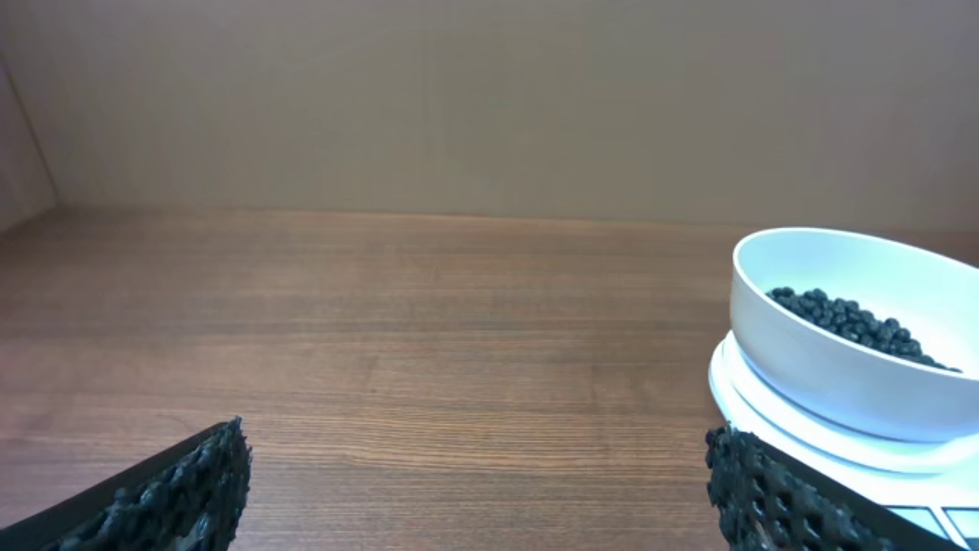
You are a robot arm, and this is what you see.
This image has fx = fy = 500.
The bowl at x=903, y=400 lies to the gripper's right.
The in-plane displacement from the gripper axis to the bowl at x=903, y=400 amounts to 20.2 cm to the right and 8.7 cm down.
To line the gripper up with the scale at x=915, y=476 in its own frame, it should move 23.4 cm to the right and 14.6 cm down.
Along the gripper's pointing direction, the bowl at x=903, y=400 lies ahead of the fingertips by 11.9 cm.
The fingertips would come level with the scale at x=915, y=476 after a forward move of 12.4 cm.
